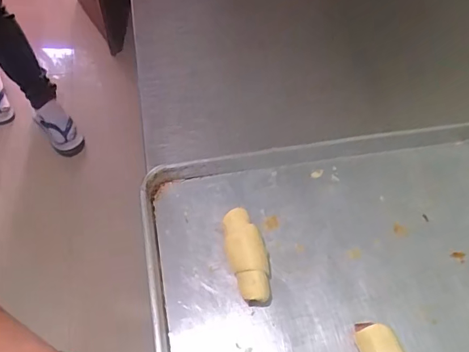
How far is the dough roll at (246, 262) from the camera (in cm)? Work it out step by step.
Edges: (232, 209), (263, 304)
Actual span ≈ 11.2 cm
Span in the image = √((263 - 232)² + (304 - 209)²) = 100 px
Focal length ≈ 450 px
Depth = focal length × actual span / span in the image = 450 × 11.2 / 100 = 50.4 cm
